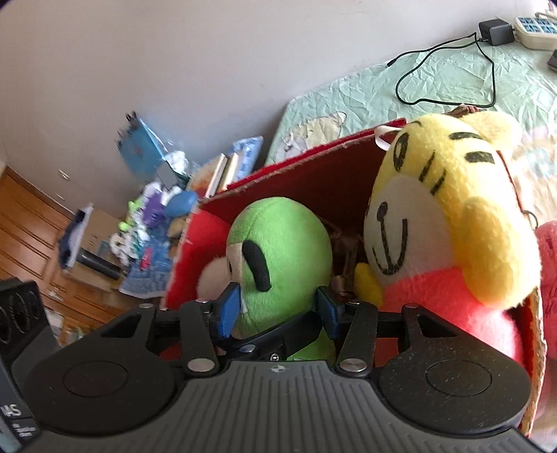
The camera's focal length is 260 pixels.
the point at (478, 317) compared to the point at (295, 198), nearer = the point at (478, 317)
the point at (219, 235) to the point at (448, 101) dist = 0.373 meters
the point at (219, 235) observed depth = 0.310 meters
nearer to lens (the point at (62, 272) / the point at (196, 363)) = the point at (196, 363)
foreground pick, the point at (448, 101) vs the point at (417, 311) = the point at (417, 311)
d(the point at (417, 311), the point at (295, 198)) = 0.180 meters
